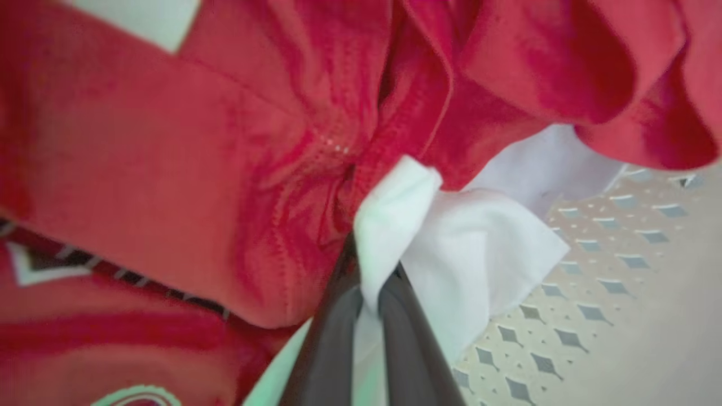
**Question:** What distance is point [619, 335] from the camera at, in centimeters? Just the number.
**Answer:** 8.3

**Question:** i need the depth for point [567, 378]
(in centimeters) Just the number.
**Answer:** 8.4

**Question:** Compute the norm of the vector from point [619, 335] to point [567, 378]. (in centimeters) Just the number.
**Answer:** 2.1

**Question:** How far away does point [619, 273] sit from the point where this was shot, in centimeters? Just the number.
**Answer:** 9.4

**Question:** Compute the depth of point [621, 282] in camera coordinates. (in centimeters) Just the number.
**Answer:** 9.2

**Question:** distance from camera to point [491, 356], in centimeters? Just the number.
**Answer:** 10.3

